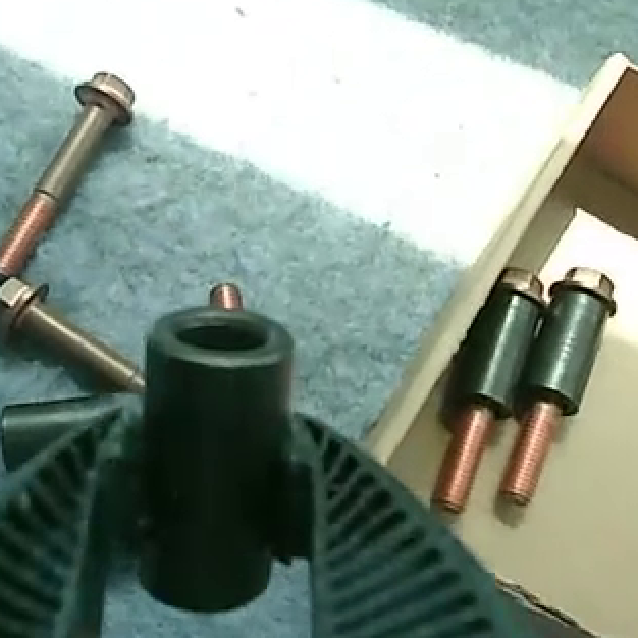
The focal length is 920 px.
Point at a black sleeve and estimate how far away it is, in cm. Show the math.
Position in the image: (219, 365)
Edge pixels: (144, 449), (285, 451)
Size in the image = sqrt((285 - 144)^2 + (451 - 449)^2) = 141 px
Actual size: about 1.8 cm
Depth = focal length * actual size / size in the image = 920 * 1.8 / 141 = 11.7 cm
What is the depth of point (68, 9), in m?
0.322
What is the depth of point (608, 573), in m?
0.261
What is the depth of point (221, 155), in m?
0.305
